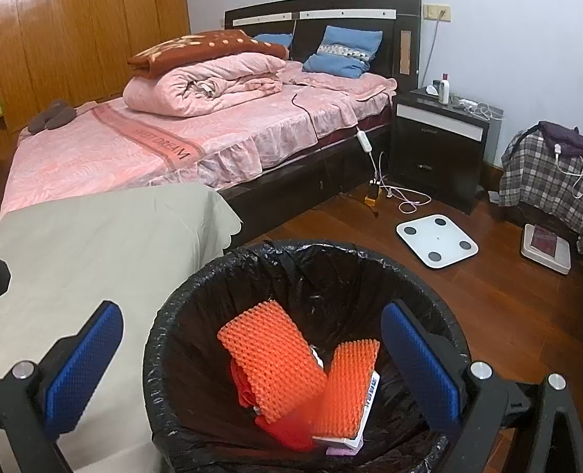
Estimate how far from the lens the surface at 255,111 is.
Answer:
1.25 m
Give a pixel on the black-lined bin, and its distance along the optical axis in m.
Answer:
200,297, 0.35 m
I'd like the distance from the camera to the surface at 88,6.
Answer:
2.05 m
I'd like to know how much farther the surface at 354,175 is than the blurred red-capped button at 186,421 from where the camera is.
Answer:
I don't see the blurred red-capped button anywhere in the frame.
